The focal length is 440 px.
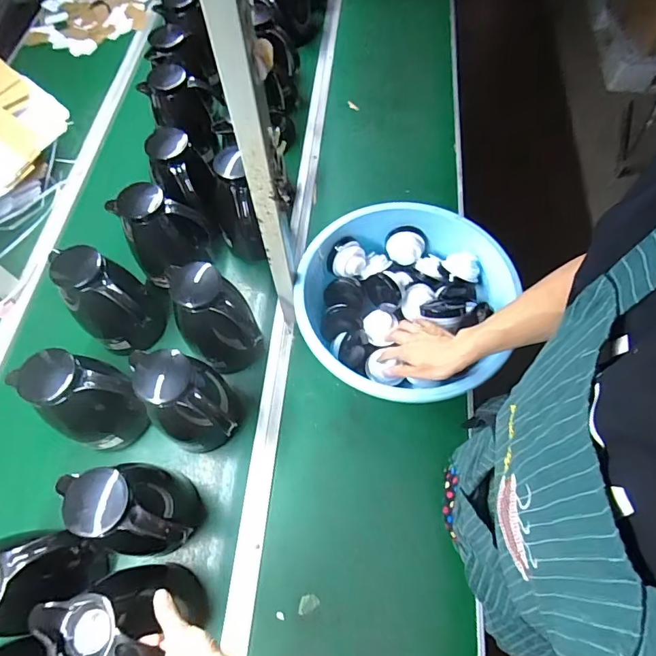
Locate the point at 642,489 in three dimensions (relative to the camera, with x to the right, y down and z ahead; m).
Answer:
(0.157, 0.081, 0.219)

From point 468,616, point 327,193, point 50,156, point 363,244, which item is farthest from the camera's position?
point 327,193

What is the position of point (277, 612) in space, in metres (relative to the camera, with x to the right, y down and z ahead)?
(-0.075, 0.423, 0.653)

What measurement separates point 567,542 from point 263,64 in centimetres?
45.9

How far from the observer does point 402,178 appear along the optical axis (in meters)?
1.358

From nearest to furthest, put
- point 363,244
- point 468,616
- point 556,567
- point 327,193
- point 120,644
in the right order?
point 556,567
point 120,644
point 468,616
point 363,244
point 327,193

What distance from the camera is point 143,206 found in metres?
0.763

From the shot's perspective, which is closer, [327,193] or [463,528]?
[463,528]

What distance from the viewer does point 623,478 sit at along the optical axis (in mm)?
230

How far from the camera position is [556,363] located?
0.347m

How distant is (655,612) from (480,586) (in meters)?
0.372

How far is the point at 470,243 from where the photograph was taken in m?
0.813

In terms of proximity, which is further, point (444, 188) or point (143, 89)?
point (444, 188)

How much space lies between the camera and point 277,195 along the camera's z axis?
0.546 metres

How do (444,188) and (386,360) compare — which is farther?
(444,188)

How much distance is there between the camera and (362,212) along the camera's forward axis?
2.639ft

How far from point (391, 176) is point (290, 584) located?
3.662ft

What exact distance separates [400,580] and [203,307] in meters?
0.495

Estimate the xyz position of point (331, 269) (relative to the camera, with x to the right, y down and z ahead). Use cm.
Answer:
(0.7, -11.1, 83.2)

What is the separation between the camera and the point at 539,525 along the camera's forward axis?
31.1cm

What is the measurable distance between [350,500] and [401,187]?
38.98 inches

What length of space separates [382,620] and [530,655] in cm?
19.1

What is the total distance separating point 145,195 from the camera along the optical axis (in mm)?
755
